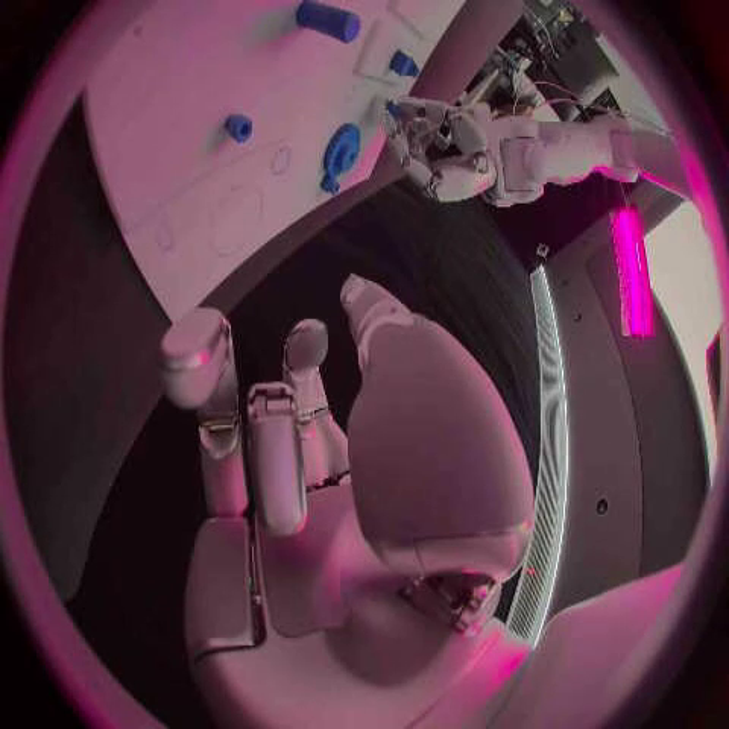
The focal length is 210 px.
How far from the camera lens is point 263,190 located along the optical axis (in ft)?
0.519

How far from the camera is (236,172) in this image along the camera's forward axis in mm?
116

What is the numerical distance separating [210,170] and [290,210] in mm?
136

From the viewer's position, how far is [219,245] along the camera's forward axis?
0.503ft

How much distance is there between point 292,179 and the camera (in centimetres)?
18.2

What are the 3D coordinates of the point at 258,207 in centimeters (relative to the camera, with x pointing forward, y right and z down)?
(16.9, -10.1, -12.6)

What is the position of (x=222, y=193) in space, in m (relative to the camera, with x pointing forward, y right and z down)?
(0.119, -0.108, -0.108)

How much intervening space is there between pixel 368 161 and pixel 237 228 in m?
0.270

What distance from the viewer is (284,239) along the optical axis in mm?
286

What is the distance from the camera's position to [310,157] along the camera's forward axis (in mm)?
177

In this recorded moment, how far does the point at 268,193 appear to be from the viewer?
16.6 centimetres

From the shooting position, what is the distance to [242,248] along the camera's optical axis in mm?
187

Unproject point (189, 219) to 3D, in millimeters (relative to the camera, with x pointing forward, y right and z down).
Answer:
(105, -125, -85)

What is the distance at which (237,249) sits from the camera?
0.183m
